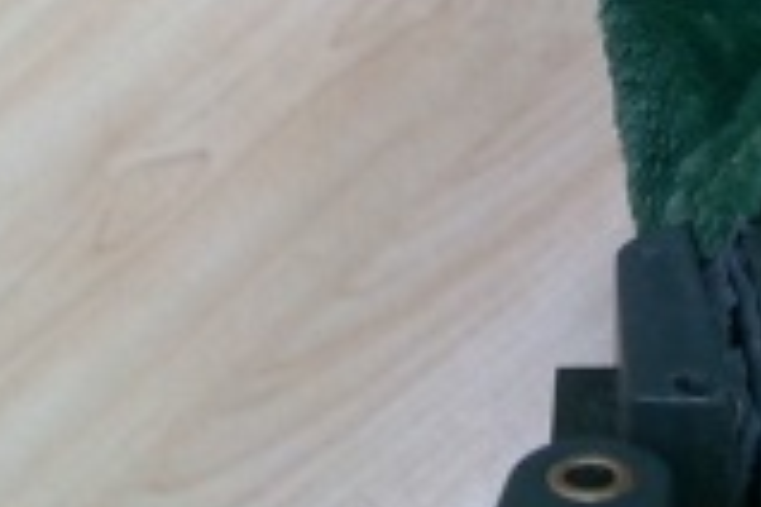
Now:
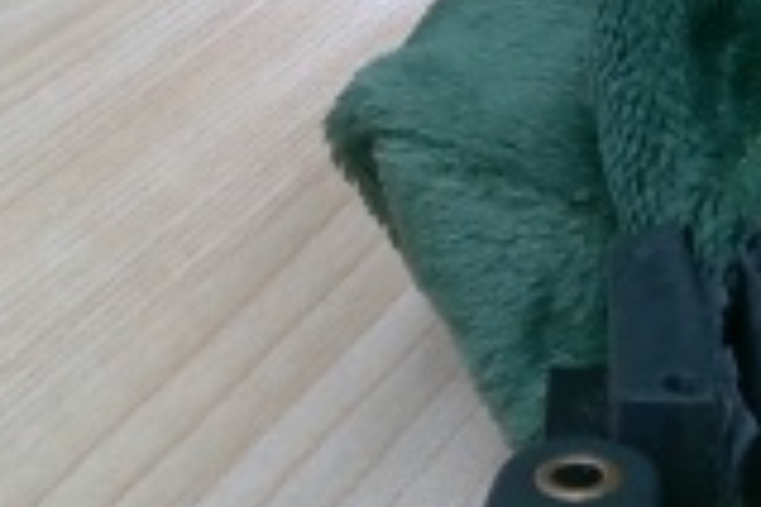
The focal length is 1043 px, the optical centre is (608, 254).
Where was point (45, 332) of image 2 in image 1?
out of view
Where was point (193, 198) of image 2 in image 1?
hidden
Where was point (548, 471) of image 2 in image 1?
on the gripper
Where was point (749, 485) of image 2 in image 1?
on the gripper
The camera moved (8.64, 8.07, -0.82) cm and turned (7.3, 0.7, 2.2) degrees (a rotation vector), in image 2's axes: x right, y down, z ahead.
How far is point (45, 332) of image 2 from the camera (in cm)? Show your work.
In image 1: out of view, so can't triangulate
Depth by eye ≈ 18.4 cm
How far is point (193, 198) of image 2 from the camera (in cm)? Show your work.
In image 1: hidden, so can't triangulate
Depth by eye ≈ 19.6 cm
